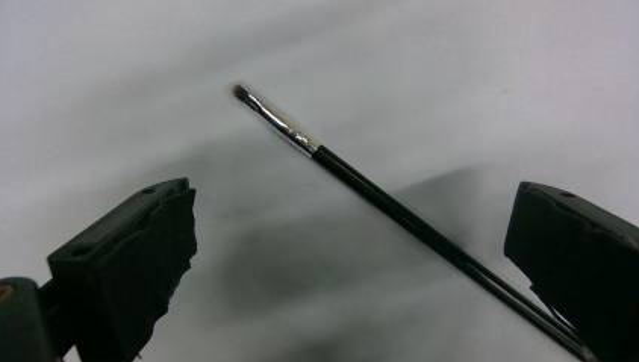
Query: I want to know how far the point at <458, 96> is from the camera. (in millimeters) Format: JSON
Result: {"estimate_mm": 112}
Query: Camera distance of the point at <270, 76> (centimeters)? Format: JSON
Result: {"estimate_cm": 11.6}
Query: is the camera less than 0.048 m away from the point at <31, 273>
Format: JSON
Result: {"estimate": false}
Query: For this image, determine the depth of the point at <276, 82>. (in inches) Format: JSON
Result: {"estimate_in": 4.6}
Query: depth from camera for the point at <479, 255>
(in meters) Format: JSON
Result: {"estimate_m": 0.110}
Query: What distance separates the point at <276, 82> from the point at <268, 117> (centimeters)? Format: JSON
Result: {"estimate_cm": 1.3}
